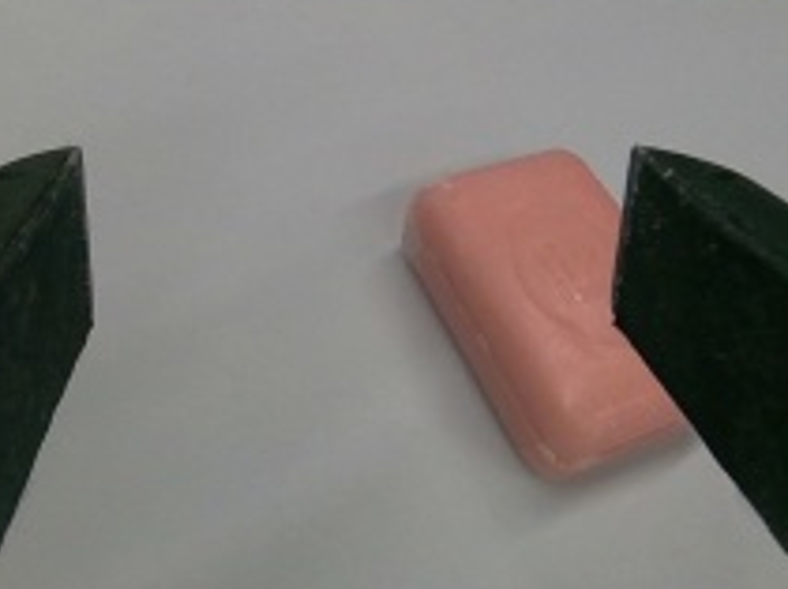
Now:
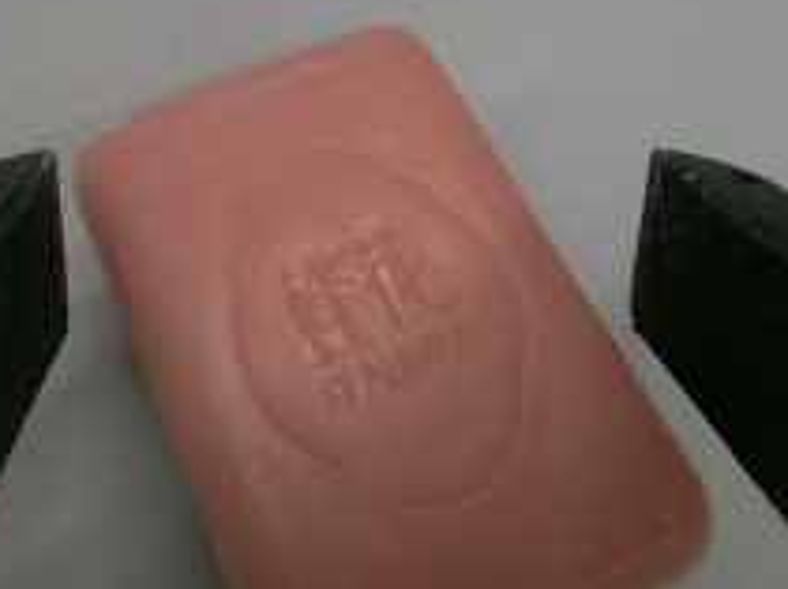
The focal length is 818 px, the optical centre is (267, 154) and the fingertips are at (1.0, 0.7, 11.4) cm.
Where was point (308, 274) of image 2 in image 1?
[546, 249]
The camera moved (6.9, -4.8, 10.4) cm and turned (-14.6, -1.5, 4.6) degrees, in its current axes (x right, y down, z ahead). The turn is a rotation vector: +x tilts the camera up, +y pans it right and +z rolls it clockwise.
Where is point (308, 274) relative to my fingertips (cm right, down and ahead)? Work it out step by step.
In image 1: (546, 249)
Lens distortion: small
With the camera's turn undone = (546, 249) rotated by (14.6, 1.5, -4.6) degrees = (570, 15)
Parallax in x = 570 - 308 = 262 px
Pixels from centre = 570 - 267 = 303 px
Depth = (focal length * move right - pixels from centre * move ahead) / parallax = (818 * 6.9 - 303 * 10.4) / 262 = (5644.2 - 3151.2) / 262 = 2493 / 262 = 9.5 cm
Right of the camera = (x - centre x) * depth / focal length = (308 - 267) * 9.5 / 818 = 0.5 cm
Down from the camera = (y - centre y) * depth / focal length = (274 - 154) * 9.5 / 818 = 1.4 cm
From the fingertips = (right, down, depth) - fingertips = (0.5, 1.4, 9.5) - (1.0, 0.7, 11.4) = (-0.5, 0.7, -1.9) cm
Would the fingertips close on that exact spot? yes
